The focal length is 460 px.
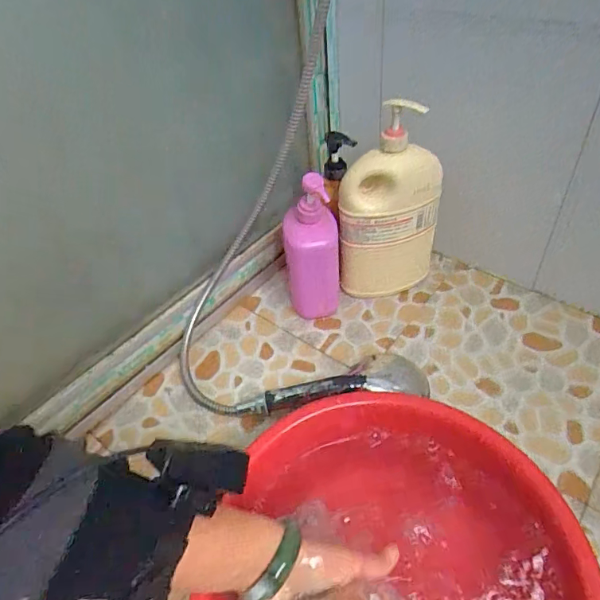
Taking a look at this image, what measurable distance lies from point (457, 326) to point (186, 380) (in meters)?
0.45

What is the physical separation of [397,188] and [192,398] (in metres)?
0.44

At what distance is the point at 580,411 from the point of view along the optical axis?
63.3 cm

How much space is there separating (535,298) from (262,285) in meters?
0.47

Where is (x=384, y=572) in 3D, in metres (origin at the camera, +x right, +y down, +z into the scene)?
(0.075, 0.241, 0.410)

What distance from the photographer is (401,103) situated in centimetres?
60.0

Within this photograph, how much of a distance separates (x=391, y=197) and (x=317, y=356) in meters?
0.27

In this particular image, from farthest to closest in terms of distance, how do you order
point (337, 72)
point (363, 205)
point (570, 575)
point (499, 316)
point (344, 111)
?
point (344, 111) > point (337, 72) > point (499, 316) > point (363, 205) > point (570, 575)

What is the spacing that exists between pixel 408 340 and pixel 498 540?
0.34 meters

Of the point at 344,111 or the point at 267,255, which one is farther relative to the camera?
the point at 344,111

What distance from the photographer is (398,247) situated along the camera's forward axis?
0.75 meters

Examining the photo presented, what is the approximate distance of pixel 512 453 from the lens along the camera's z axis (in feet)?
1.57

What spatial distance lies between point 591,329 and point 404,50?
1.980ft

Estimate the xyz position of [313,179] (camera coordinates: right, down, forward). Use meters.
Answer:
(0.018, -0.166, 0.636)

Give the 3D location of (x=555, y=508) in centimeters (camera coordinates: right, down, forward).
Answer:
(24.5, 20.0, 44.6)

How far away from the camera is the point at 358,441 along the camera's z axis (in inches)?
21.20

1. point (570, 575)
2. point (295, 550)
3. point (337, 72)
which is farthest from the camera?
point (337, 72)

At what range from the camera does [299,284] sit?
752 millimetres

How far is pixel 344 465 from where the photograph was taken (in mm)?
536

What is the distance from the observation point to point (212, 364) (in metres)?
0.76

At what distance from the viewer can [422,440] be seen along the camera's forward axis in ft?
1.70

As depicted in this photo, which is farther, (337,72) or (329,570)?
(337,72)

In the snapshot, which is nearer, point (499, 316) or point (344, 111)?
point (499, 316)
